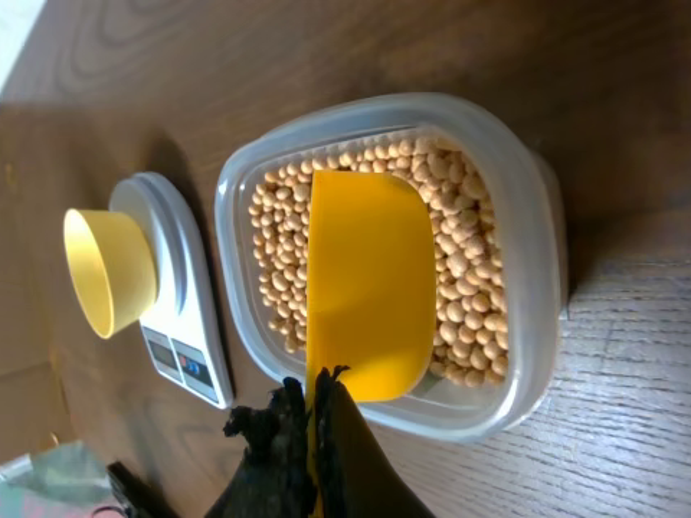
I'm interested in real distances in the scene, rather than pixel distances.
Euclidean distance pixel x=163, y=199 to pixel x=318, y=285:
31.6cm.
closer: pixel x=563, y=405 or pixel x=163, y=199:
Pixel x=563, y=405.
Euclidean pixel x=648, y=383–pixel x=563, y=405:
3.5cm.
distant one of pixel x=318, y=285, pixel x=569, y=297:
Pixel x=569, y=297.
